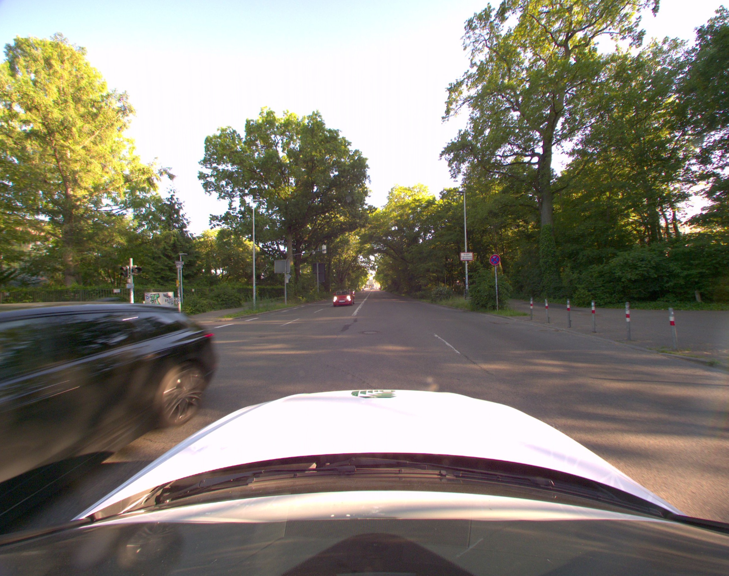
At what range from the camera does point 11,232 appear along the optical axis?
46.0 ft

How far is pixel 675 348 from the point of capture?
6127 millimetres

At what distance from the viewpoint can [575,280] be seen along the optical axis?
17.4m

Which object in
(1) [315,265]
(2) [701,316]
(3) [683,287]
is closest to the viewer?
(2) [701,316]

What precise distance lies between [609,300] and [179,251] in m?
33.9

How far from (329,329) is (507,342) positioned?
586 cm

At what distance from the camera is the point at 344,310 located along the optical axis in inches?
761

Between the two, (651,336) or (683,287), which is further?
(683,287)

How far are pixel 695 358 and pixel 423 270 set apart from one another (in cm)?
2787

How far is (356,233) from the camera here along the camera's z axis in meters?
45.4

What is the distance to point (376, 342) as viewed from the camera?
7506 mm

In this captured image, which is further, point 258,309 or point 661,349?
point 258,309

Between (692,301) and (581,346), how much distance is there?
503 inches

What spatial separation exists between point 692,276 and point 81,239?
3668 centimetres

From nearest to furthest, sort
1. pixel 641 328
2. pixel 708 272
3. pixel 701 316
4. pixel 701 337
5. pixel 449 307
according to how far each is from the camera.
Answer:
pixel 701 337 < pixel 641 328 < pixel 701 316 < pixel 708 272 < pixel 449 307

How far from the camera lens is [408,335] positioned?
8.49 metres

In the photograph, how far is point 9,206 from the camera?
44.9 ft

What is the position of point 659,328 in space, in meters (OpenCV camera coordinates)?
(8.87, 1.29, 8.33)

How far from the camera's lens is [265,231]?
24.0 meters

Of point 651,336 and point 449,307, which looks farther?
point 449,307

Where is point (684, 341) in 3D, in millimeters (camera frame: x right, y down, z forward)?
(7815, 1354, 6775)

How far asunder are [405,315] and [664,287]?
13770 mm

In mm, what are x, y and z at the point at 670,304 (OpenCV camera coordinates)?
(14958, 907, 13581)
